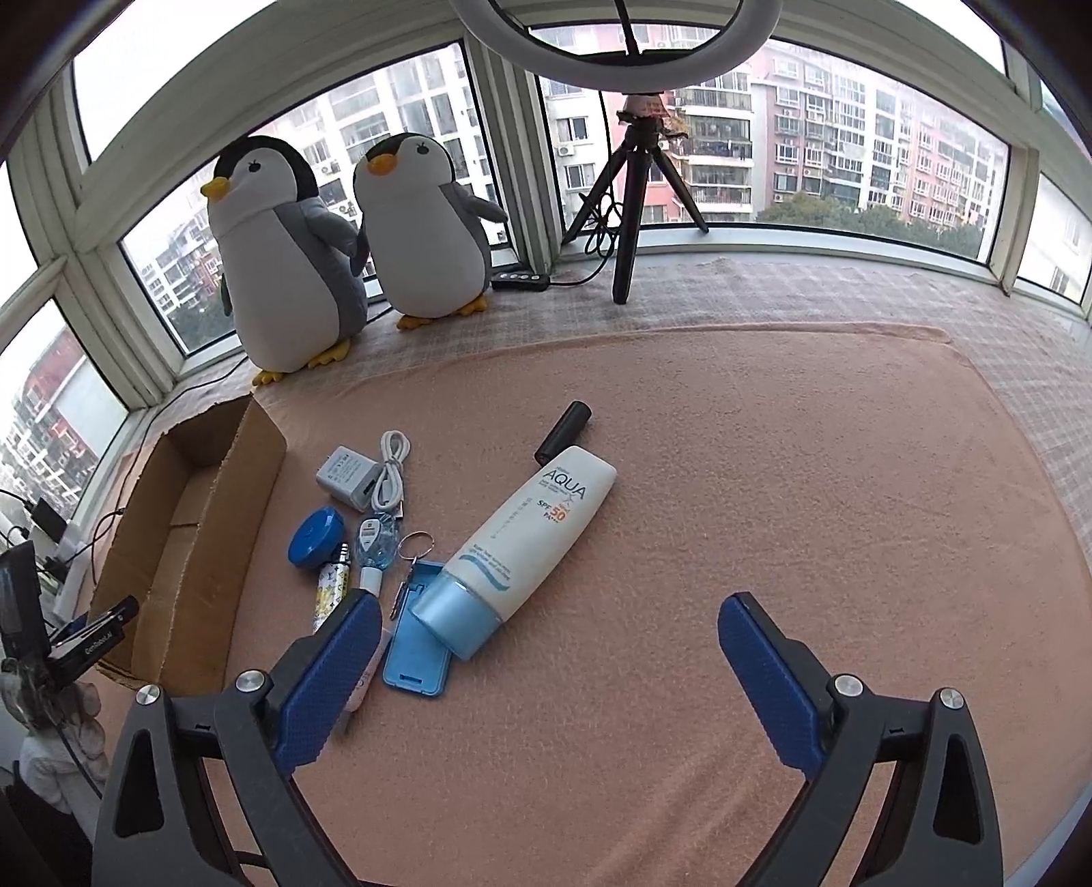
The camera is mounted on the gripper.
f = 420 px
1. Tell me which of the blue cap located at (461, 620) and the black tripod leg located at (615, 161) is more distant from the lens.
The black tripod leg.
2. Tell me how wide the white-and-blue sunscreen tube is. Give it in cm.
Roughly 4.4 centimetres.
